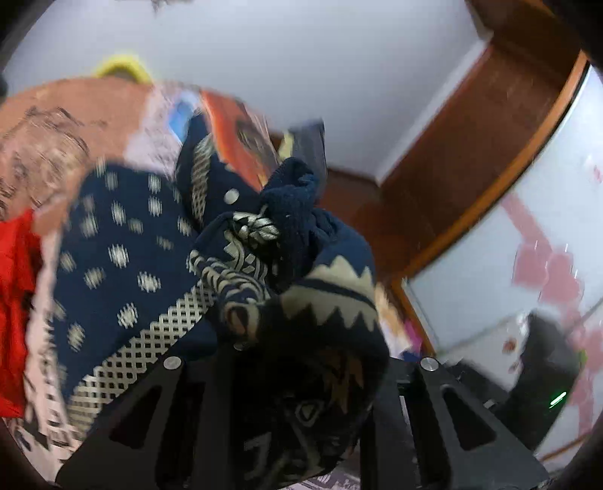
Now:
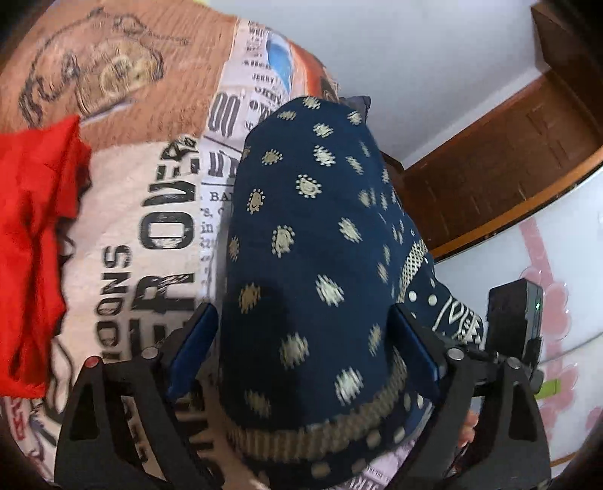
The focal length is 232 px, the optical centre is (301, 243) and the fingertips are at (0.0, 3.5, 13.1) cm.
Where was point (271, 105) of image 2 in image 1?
[164, 168]
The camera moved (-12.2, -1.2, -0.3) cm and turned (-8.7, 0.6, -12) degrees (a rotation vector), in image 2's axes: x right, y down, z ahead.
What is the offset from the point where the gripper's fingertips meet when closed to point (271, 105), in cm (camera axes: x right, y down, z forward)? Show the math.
In image 1: (164, 168)
Lens distortion: too large to triangulate
Depth by eye ≈ 25.2 cm
Right of the camera ≈ -3.8 cm
Down from the camera ≈ -17.3 cm
From the fingertips = (right, down, depth) - fingertips = (-3.8, -17.3, 25.2) - (0.0, 3.5, 13.1) = (-3.8, -20.8, 12.1) cm
If I closed now, would that point be between the fingertips? no
